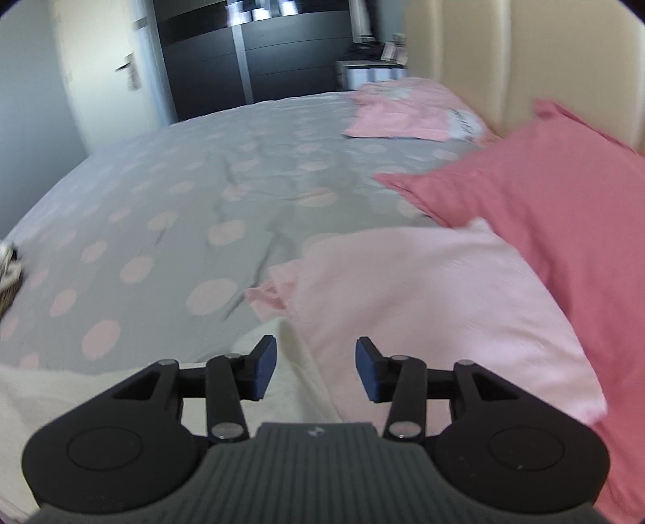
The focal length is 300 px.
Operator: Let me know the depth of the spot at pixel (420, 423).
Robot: 0.060 metres
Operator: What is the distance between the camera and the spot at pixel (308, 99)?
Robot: 1.269 metres
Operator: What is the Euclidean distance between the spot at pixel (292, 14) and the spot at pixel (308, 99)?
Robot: 1.197 metres
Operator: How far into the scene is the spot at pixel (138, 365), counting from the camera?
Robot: 0.316 metres
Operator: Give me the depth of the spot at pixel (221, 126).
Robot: 1.087 metres
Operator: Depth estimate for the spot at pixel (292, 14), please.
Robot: 1.658 metres
